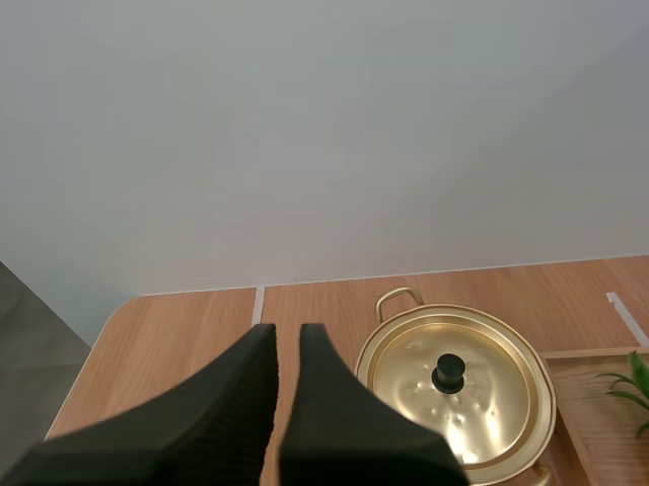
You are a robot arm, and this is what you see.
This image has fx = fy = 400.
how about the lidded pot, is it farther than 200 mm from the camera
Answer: yes
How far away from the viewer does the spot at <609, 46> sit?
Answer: Around 345 mm.
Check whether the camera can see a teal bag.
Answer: no
